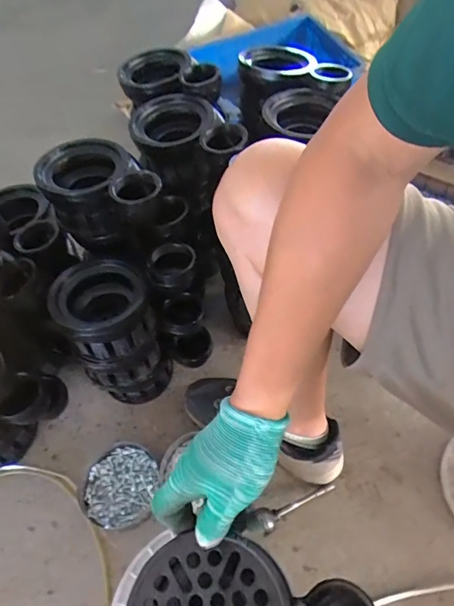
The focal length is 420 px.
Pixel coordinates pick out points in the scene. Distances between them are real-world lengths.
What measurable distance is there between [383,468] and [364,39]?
1.17 metres

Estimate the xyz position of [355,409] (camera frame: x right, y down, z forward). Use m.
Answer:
(0.229, 0.189, 0.749)

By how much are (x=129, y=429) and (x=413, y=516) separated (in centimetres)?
49.0

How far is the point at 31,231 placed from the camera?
680mm

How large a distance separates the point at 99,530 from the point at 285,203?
598 millimetres

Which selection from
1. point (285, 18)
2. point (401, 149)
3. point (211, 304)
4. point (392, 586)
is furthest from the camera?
point (285, 18)

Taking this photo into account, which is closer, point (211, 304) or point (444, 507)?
point (444, 507)

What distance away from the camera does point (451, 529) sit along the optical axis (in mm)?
634

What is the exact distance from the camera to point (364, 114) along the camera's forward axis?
0.34 meters

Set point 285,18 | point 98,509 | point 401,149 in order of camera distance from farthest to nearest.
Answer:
point 285,18 → point 98,509 → point 401,149

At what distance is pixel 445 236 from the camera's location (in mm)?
406

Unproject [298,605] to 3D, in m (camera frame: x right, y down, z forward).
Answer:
(0.060, 0.250, 0.348)

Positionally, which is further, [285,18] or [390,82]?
[285,18]

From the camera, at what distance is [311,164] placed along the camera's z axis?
35.4 cm

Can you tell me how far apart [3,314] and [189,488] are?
1.463ft

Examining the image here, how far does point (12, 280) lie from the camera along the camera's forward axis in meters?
0.64

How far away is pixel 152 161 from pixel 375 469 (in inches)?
24.93

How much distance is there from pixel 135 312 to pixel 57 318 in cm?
10.9

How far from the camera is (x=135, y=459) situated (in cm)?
72.5

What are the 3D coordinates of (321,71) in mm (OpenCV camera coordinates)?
(173, -424, 772)

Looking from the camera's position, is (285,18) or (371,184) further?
(285,18)

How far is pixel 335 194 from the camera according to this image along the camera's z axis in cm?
34.1

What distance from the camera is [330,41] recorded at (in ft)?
3.85
